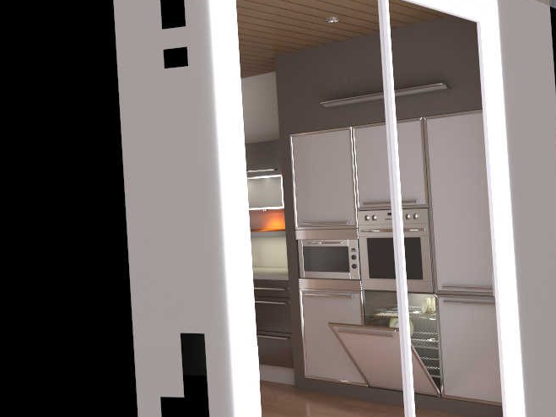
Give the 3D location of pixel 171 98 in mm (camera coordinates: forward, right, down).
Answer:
(2364, -339, -351)

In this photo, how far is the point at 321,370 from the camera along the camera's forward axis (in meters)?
5.92

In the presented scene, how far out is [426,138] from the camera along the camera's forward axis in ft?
17.1

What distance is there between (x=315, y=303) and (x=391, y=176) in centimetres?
260

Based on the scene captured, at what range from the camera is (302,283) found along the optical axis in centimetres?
598

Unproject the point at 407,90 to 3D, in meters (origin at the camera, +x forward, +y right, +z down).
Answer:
(5.18, 0.90, -0.81)

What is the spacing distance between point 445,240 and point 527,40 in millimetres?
1422

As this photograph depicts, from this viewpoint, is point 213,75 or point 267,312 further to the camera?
point 267,312

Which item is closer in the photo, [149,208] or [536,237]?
[149,208]

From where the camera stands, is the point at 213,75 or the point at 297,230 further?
the point at 297,230

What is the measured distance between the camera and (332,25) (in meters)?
5.09

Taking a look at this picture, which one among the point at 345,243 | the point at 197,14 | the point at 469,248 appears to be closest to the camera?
the point at 197,14

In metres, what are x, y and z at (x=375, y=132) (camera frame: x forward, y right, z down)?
(5.48, 0.71, -0.55)

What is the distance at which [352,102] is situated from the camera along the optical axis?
5512 mm

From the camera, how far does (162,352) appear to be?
7.55 ft

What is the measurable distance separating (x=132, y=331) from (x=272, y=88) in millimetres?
4877

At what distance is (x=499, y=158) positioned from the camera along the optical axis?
169 inches

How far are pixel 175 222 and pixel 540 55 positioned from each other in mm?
3295

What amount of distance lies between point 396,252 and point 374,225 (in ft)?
6.66

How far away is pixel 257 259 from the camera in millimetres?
7079

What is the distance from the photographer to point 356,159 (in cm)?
559

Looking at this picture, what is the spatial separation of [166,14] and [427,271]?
3.38 metres

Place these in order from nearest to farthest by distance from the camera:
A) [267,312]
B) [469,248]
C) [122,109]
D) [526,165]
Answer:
[122,109] → [526,165] → [469,248] → [267,312]
